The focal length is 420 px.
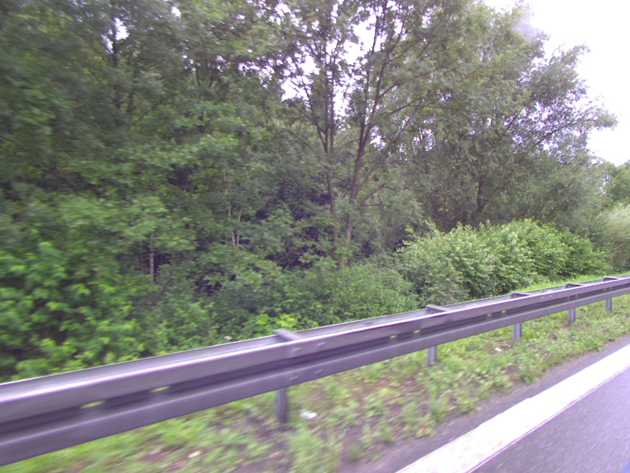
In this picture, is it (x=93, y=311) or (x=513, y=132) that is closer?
(x=93, y=311)

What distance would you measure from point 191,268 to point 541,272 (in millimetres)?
15065

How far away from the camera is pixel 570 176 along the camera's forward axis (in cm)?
1899

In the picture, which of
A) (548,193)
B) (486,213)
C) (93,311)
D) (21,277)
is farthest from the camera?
(486,213)

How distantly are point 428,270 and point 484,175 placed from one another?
11.0 metres

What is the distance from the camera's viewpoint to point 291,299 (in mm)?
9497

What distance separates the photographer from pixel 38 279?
6.25 m

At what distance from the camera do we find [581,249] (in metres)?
19.6

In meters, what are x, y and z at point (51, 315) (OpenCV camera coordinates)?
(-4.03, 1.17, 6.53)

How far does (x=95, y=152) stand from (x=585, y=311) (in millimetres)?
9319

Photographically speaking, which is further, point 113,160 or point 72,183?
point 72,183

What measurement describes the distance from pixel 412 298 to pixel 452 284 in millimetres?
1972

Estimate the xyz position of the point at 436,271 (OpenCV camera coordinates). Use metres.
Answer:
(3.98, 1.11, 13.78)

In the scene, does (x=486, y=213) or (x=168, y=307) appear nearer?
(x=168, y=307)

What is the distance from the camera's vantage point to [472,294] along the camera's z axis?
592 inches

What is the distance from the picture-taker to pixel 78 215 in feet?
19.8

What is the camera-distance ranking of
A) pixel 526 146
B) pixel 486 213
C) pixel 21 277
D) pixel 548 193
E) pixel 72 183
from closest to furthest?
pixel 21 277
pixel 72 183
pixel 548 193
pixel 526 146
pixel 486 213

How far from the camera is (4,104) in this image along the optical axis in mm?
5851

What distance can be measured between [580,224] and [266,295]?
19.6 metres

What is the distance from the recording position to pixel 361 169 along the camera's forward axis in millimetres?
13939

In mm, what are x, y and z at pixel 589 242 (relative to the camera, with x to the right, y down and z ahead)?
(13043, 300, 19959)

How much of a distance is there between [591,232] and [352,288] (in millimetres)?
17751

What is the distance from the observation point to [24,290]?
21.1 feet
